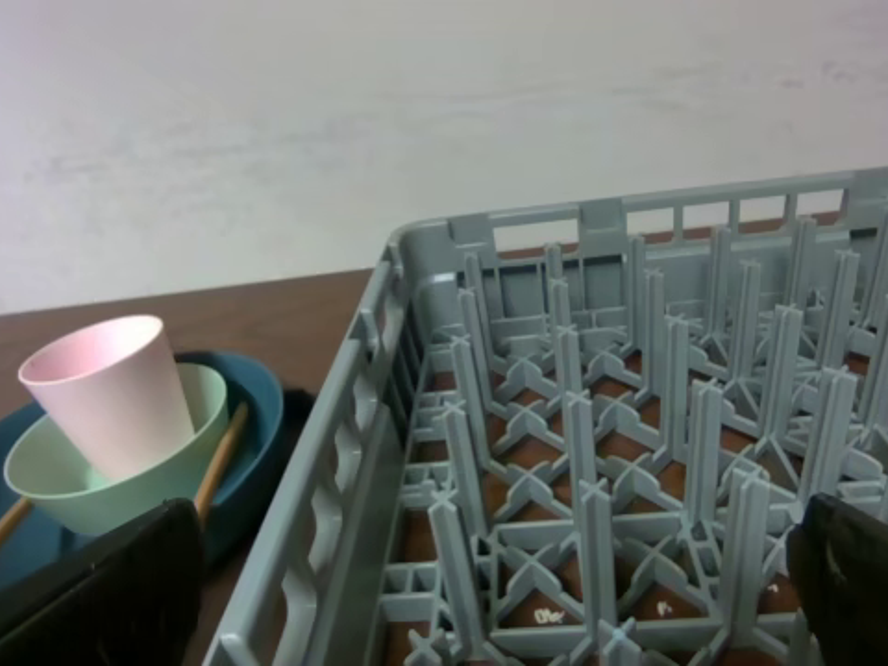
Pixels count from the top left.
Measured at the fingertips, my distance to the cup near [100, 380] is 30 cm.
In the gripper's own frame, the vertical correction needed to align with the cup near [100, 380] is 8 cm down.
